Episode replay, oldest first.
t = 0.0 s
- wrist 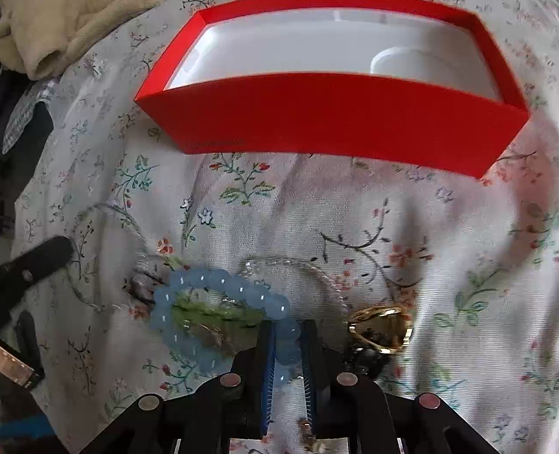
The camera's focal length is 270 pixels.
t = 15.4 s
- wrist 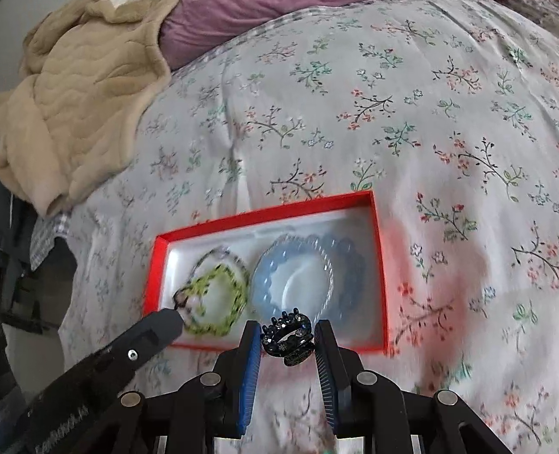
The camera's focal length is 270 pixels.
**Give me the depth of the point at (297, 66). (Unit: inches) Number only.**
10.7

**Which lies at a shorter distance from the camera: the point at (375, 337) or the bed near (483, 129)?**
point at (375, 337)

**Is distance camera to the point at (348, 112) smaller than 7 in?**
no

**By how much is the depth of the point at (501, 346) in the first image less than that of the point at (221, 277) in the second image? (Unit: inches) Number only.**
4.2

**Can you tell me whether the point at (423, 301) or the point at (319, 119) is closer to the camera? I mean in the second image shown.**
point at (423, 301)

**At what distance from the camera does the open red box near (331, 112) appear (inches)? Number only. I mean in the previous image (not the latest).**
4.1

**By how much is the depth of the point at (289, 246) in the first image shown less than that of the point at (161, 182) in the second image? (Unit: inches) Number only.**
8.9

